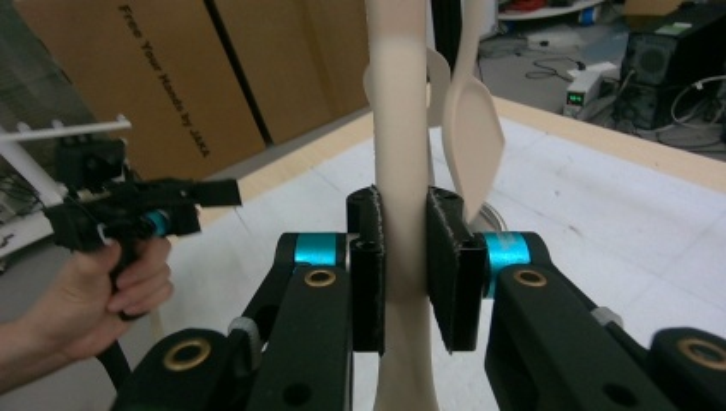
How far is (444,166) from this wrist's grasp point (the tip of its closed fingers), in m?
0.382

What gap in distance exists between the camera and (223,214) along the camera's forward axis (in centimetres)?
51.0

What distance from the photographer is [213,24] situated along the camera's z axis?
1762mm

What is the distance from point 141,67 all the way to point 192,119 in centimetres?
31.7

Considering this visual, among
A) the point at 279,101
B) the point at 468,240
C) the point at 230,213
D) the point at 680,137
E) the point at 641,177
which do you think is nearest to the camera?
the point at 468,240

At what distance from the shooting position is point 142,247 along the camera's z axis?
12.12 inches

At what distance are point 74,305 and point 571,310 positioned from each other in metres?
0.344

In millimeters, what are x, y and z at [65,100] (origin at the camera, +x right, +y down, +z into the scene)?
(-1685, -592, 2093)

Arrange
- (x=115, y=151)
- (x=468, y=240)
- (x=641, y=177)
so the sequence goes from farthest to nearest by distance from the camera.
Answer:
(x=641, y=177) > (x=115, y=151) > (x=468, y=240)

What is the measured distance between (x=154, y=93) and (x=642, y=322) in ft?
6.548

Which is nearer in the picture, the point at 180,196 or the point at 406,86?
the point at 406,86

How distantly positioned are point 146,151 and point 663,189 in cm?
203.7

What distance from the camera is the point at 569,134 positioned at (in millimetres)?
499

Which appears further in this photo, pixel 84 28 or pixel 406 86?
pixel 84 28

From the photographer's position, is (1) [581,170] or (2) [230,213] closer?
(1) [581,170]

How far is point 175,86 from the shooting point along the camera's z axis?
1784 millimetres

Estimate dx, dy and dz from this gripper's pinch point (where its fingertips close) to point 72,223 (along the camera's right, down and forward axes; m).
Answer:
(-0.201, 0.006, 0.132)

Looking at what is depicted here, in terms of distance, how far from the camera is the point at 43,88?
2014mm

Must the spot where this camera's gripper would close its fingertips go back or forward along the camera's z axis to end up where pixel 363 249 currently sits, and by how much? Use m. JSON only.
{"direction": "back", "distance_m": 0.040}

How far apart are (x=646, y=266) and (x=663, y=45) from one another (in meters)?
1.468

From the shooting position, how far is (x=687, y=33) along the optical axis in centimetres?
129.8

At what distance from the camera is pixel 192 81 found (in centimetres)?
181.4

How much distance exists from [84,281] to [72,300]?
0.024m

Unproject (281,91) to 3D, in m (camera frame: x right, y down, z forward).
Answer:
(-0.446, -0.619, 2.037)

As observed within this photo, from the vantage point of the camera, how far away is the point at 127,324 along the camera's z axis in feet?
1.052

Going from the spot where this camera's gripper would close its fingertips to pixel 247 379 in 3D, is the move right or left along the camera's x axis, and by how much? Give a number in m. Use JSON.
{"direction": "left", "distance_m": 0.027}

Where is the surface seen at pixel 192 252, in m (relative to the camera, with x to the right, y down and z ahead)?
(-0.211, 0.060, 0.460)
